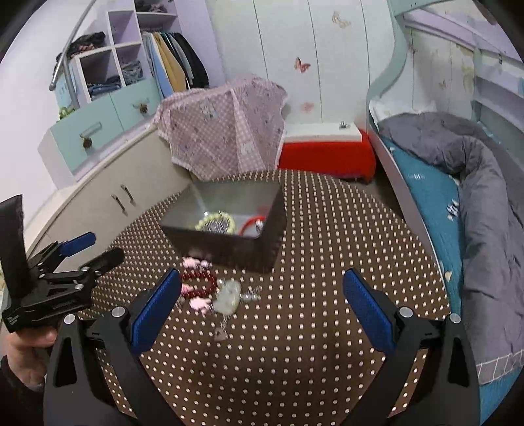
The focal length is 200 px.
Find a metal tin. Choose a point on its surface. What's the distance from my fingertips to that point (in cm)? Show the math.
Where the fingertips would meet: pixel (262, 270), depth: about 12.9 cm
Metal tin: pixel (229, 242), depth: about 20.8 cm
Forward = object depth - fingertip depth = 20.8 - 12.9 = 7.9 cm
Right of the fingertips: about -3.4 cm
Down from the fingertips: about -0.7 cm
Straight-line distance = sqrt(forward^2 + right^2 + down^2) = sqrt(7.9^2 + (-3.4)^2 + (-0.7)^2) = 8.6 cm
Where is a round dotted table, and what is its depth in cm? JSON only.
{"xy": [327, 328], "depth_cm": 17.0}
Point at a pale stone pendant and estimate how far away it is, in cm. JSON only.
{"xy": [229, 293], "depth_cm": 21.0}
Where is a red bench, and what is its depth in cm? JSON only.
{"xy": [327, 154], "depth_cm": 129.4}
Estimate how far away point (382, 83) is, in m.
1.08
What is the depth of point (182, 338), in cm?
18.6
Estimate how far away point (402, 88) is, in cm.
104.6
